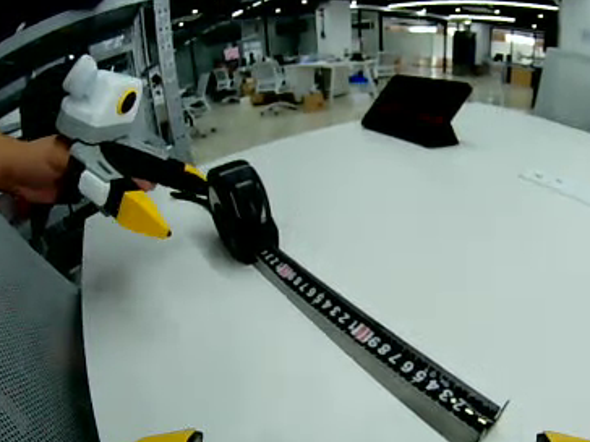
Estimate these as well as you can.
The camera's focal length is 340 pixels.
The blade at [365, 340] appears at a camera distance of 8 in.
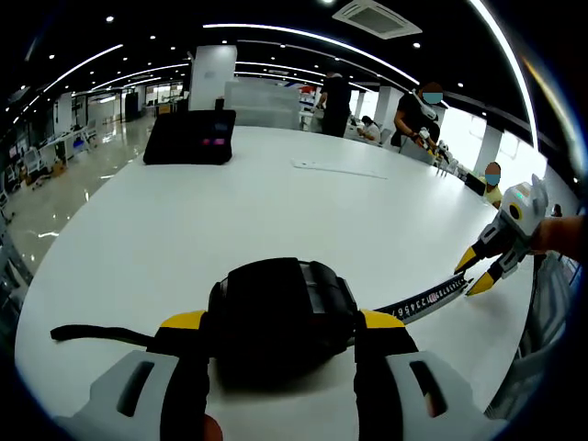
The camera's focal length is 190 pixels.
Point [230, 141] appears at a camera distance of 16 in.
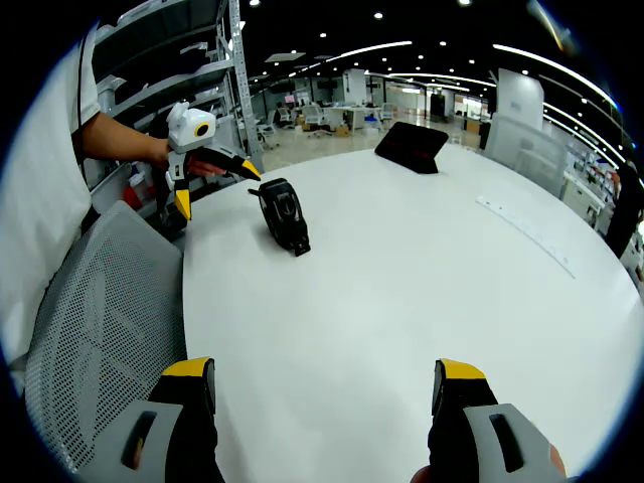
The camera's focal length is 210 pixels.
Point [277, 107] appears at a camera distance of 178 in.
